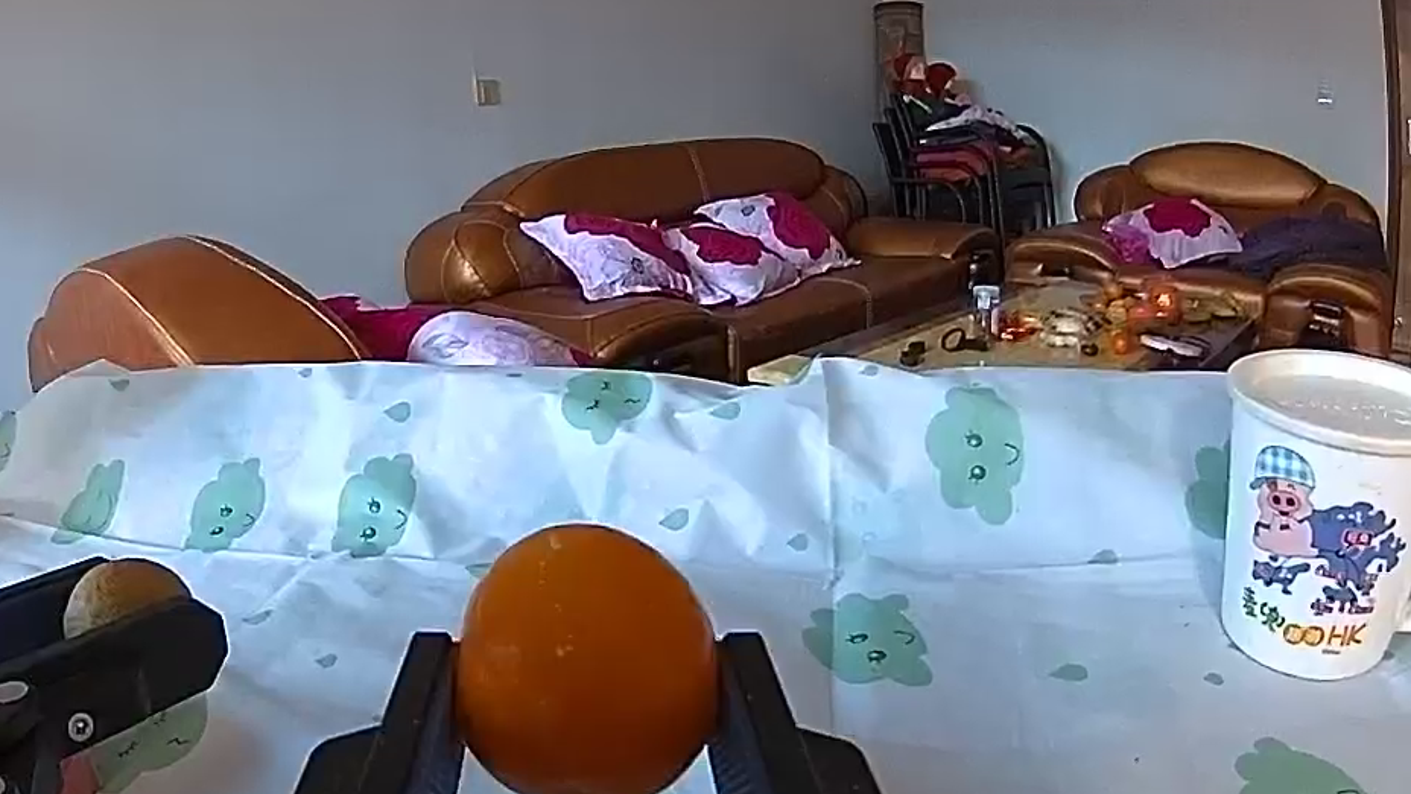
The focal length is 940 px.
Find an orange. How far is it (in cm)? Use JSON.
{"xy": [587, 659], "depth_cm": 10.6}
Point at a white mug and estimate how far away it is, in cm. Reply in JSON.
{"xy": [1347, 446], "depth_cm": 21.6}
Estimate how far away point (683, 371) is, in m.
2.385
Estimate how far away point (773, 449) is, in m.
0.405
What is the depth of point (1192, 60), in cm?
326.8
